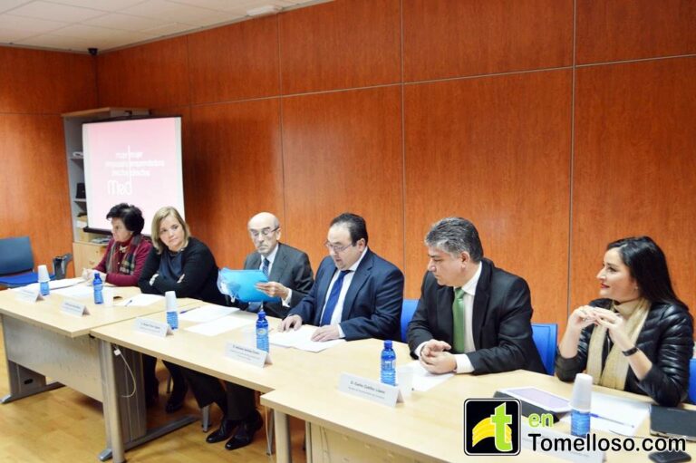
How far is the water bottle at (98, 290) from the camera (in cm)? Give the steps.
Edge pixels: (96, 271), (98, 304)
Physical span ≈ 19.6 cm
Apparent span = √((98 - 96)² + (304 - 271)²) = 33 px
Focal length ≈ 640 px
Depth = focal length × physical span / apparent span = 640 × 19.6 / 33 = 380.1 cm
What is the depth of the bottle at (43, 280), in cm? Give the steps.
Edge pixels: (41, 264), (46, 296)
Physical span ≈ 21.1 cm
Apparent span = √((46 - 41)² + (296 - 264)²) = 32 px
Depth = focal length × physical span / apparent span = 640 × 21.1 / 32 = 422.0 cm
